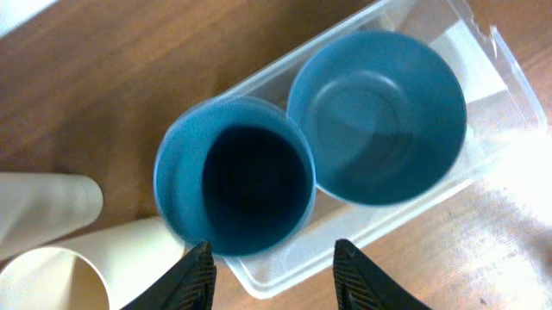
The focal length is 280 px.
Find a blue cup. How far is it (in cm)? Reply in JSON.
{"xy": [376, 104], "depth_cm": 32.3}
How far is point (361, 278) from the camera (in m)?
0.067
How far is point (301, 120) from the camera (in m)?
0.308
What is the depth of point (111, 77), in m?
0.376
